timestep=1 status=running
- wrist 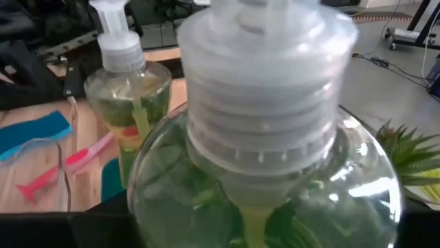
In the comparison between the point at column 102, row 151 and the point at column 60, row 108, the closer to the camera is the point at column 102, row 151.
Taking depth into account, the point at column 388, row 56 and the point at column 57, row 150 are 3.598 metres apart.
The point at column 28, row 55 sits 0.271 metres from the camera.
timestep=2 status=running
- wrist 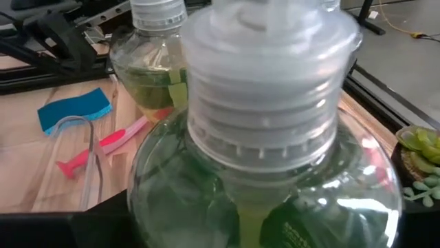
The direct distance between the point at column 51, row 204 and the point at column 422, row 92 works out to 2.371 metres.
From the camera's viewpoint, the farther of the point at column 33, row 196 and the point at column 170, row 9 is the point at column 33, row 196.
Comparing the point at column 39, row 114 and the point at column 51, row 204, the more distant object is the point at column 39, row 114.
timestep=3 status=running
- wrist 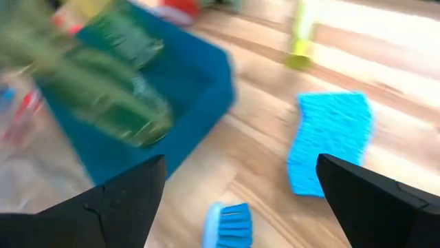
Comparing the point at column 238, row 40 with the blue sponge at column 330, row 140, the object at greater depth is the point at column 238, row 40.
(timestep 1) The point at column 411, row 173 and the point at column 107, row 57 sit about 0.314 metres from each other.
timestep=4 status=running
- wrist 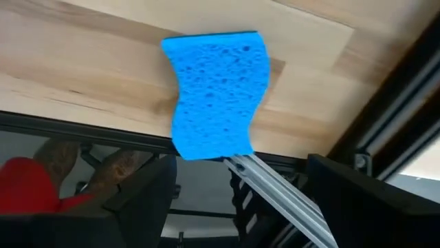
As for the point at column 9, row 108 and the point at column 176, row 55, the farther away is the point at column 9, row 108.
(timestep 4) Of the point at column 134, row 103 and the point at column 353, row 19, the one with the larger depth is the point at column 134, row 103.
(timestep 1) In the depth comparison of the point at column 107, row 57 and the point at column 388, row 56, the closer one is the point at column 107, row 57.
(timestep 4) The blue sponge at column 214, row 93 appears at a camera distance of 0.166 metres.
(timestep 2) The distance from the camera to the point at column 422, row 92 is 1.761 metres.
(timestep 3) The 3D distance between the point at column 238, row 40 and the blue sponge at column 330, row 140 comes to 0.190 metres.
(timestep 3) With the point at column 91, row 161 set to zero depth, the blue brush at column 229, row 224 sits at -0.039 metres.
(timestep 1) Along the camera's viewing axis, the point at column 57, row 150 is 0.371 metres out.
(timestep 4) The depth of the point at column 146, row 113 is 0.193 metres.
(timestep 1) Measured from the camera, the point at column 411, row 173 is 0.241 metres away.
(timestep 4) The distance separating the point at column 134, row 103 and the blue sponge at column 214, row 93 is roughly 0.072 metres.
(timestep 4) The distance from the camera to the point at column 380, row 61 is 0.175 metres.
